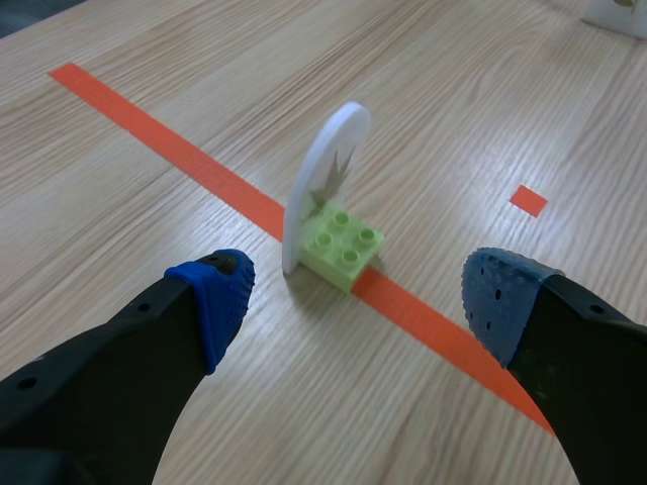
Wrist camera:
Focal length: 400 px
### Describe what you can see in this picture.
A light green toy brick with a white rounded piece attached sits on a strip of orange tape on a light wood-grain surface. Two dark gripper fingers with blue tips reach in from the lower left and lower right. A small orange square lies off to the right, and part of a white object shows in the top right corner.

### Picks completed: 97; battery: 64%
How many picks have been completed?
97 picks

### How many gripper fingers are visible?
Two gripper fingers are visible.

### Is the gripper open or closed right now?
The gripper is open.

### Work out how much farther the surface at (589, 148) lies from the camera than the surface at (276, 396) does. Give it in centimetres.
Approximately 10.0 cm.

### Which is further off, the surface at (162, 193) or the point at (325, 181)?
The surface at (162, 193).

